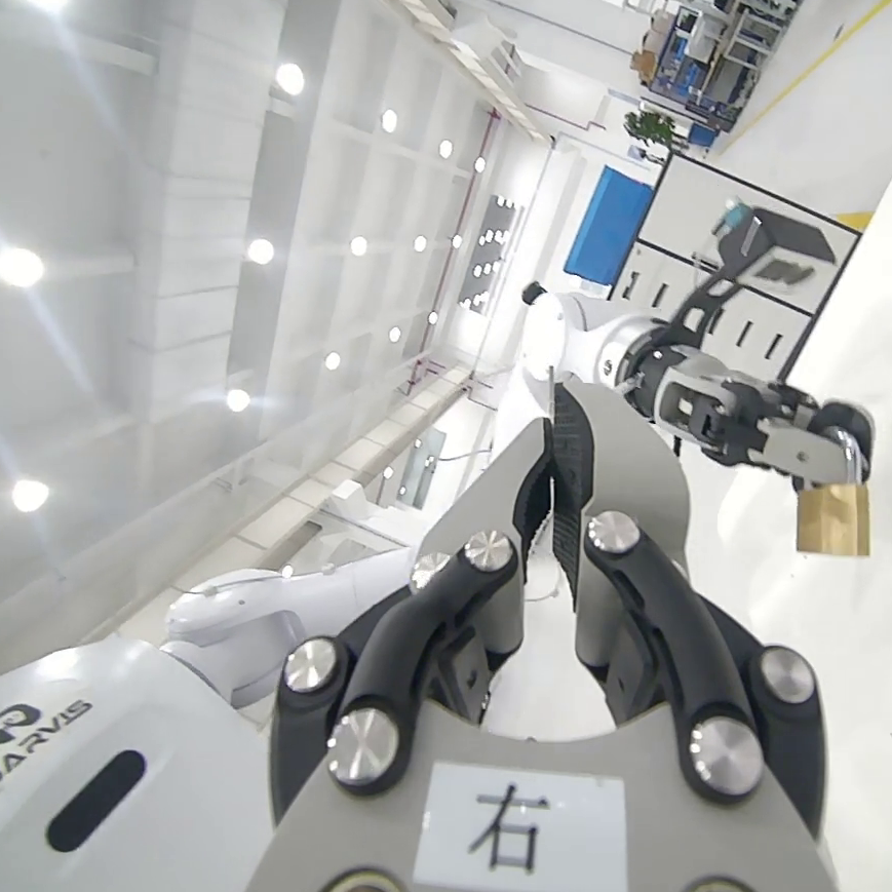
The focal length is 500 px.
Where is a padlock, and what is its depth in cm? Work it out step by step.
Position in the image: (834, 517)
Opposite edges: (797, 519), (869, 519)
Span in the image = 869 - 797 = 72 px
True span ≈ 3.4 cm
Distance = focal length · true span / span in the image = 500 · 3.4 / 72 = 23.6 cm
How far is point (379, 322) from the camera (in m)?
5.559
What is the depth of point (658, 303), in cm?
203.9
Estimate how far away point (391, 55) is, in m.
4.100
